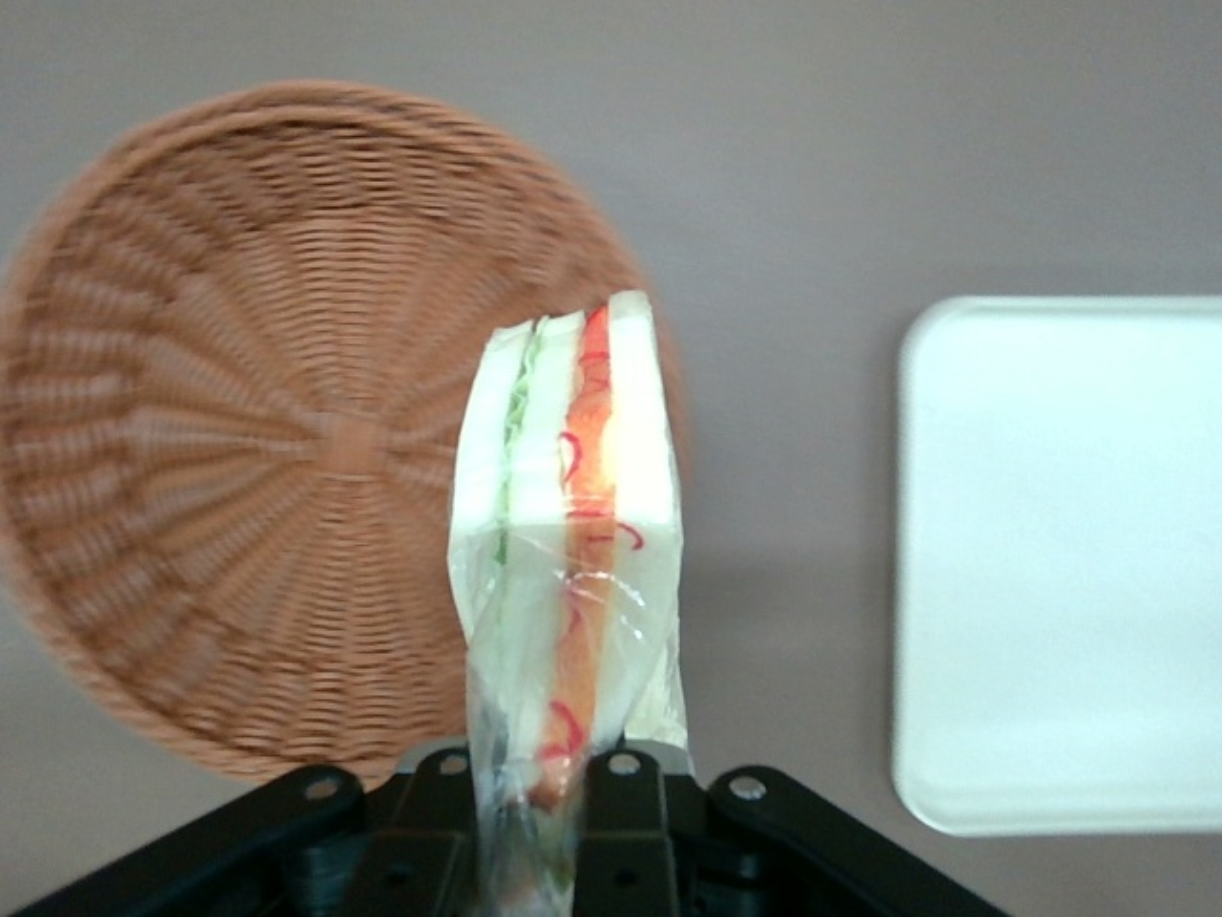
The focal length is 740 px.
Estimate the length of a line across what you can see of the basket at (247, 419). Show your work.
Actual size ≈ 28.4 cm
Opposite edges: (139, 728), (404, 95)
Size in the image = √((404 - 139)² + (728 - 95)²) = 686 px
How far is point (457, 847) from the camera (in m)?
0.091
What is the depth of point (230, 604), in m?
0.349
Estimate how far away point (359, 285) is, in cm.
33.6
